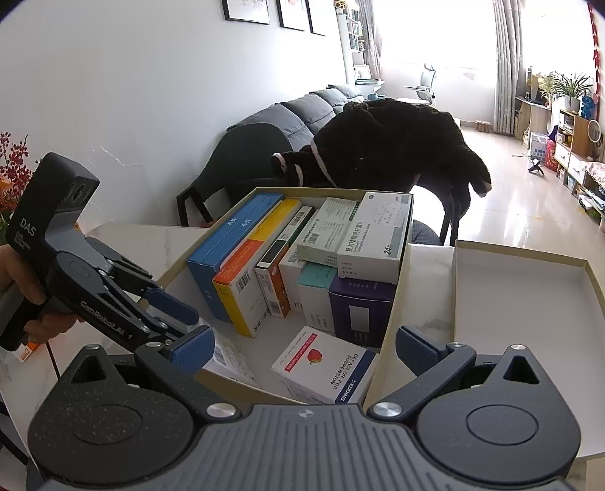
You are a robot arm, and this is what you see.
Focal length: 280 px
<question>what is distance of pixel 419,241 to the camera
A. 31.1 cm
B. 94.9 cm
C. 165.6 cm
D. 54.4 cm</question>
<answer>B</answer>
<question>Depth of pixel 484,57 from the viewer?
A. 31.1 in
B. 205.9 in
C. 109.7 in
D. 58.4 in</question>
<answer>C</answer>
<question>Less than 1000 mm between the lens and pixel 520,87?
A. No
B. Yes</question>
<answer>A</answer>
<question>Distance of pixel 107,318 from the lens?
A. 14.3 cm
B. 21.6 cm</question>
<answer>A</answer>
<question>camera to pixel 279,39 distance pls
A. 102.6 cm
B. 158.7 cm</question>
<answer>B</answer>
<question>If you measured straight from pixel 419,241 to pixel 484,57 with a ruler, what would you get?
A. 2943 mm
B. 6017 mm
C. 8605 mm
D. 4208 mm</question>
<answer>D</answer>
